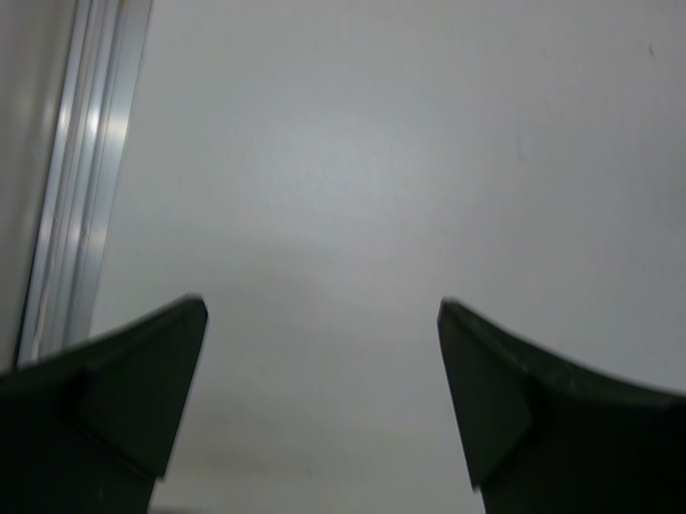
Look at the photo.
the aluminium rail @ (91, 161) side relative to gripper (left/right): Left.
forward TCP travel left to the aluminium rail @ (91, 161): 219 millimetres.
